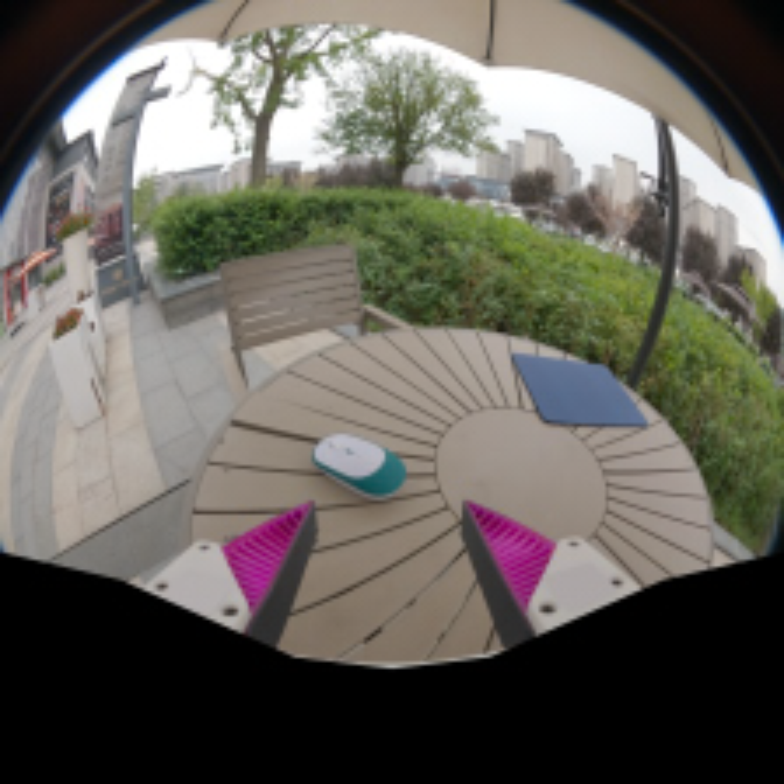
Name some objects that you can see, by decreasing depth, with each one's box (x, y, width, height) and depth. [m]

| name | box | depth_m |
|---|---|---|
| wooden slatted chair | [220, 245, 190, 140] | 0.874 |
| dark blue mouse pad | [511, 354, 137, 73] | 0.476 |
| white and teal mouse | [312, 434, 94, 66] | 0.292 |

